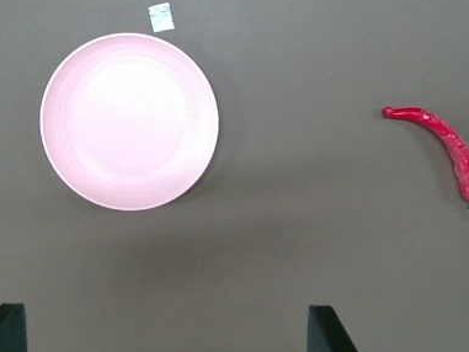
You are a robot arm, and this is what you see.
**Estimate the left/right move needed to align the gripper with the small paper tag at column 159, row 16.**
0.035 metres left

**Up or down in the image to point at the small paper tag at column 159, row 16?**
Up

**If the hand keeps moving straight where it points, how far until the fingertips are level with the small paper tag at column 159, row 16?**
0.393 metres

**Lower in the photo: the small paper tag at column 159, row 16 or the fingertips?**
The fingertips

